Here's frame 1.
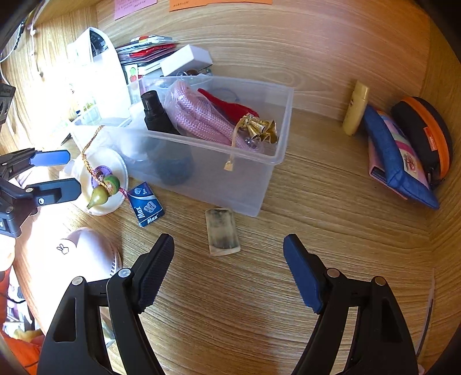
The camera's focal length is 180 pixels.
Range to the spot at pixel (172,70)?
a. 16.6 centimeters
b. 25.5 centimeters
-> b
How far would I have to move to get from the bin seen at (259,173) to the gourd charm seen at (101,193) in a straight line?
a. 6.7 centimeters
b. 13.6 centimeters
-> b
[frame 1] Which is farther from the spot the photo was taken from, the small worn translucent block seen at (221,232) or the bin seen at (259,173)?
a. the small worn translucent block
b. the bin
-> a
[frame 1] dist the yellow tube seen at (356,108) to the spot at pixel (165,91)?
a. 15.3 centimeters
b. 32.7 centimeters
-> b
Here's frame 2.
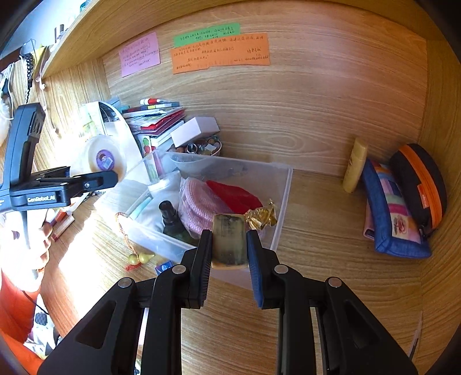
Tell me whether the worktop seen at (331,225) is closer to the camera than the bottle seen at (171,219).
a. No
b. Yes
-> a
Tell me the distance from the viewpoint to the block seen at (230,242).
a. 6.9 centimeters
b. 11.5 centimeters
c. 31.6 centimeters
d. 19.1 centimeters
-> b
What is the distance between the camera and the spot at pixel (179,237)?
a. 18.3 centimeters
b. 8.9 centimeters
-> a
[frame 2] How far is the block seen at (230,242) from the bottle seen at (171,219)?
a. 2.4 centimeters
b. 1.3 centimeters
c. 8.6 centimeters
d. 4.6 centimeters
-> c
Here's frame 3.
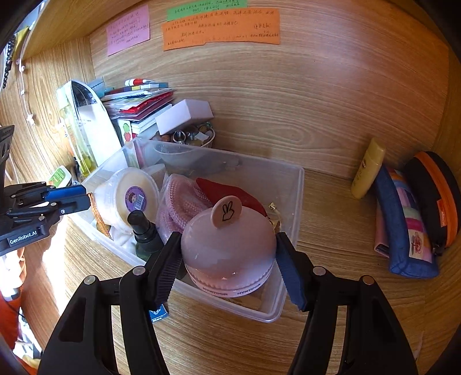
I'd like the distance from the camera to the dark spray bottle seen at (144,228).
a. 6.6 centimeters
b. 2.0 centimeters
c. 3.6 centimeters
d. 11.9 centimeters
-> d
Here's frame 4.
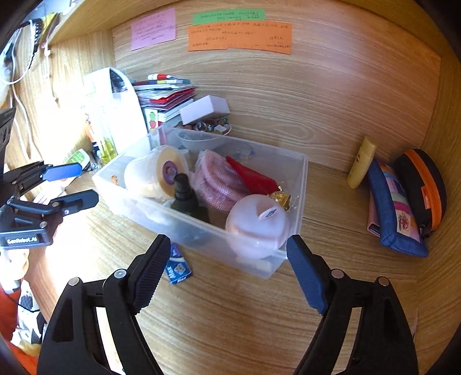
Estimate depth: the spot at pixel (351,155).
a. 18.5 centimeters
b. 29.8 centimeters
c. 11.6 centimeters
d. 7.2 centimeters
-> b
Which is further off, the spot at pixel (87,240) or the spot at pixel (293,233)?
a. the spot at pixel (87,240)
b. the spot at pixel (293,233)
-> a
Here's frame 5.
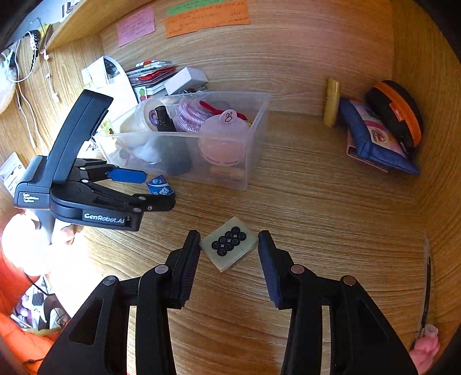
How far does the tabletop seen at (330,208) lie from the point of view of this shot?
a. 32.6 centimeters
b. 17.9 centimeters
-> b
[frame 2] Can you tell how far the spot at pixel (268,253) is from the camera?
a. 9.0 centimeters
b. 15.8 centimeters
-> a
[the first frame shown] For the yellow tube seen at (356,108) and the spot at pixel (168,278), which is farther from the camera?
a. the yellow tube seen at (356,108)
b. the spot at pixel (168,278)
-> a
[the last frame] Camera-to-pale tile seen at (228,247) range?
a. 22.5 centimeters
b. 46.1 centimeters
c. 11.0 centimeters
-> c
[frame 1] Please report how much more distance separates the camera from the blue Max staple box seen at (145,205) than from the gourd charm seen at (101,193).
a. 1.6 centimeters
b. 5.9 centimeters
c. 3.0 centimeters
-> c
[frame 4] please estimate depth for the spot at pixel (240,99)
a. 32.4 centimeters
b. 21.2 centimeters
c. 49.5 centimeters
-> a
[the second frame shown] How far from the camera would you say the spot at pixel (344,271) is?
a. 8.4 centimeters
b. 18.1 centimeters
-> b
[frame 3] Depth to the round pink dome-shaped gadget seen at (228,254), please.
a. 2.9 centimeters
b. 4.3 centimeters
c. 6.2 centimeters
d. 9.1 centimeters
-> d
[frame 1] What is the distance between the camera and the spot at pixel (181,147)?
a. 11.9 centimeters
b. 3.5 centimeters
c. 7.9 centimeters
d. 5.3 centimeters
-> a
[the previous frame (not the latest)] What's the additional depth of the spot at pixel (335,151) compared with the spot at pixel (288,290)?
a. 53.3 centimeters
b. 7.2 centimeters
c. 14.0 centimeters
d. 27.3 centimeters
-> c
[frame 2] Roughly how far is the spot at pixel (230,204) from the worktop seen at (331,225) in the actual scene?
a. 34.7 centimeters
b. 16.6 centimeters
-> b
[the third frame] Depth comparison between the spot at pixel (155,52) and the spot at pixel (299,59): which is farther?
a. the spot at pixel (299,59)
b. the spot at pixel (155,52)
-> b
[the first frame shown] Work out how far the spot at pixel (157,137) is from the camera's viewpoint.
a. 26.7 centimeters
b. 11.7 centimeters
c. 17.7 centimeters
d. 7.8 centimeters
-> b
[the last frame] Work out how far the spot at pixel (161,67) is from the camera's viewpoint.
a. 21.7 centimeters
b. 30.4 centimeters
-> b
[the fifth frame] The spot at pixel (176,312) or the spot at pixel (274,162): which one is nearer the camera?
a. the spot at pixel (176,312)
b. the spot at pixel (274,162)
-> a
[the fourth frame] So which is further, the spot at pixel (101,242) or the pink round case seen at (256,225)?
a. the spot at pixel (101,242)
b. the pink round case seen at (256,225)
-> a
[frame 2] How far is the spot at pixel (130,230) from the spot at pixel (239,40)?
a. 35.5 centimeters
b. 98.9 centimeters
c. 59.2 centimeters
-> a
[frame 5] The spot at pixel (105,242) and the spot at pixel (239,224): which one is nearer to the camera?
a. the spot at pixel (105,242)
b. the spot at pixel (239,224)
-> b
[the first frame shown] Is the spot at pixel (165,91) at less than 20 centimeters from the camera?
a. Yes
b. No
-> b
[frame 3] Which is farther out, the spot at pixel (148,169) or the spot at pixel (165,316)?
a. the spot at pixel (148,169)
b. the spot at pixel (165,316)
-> a
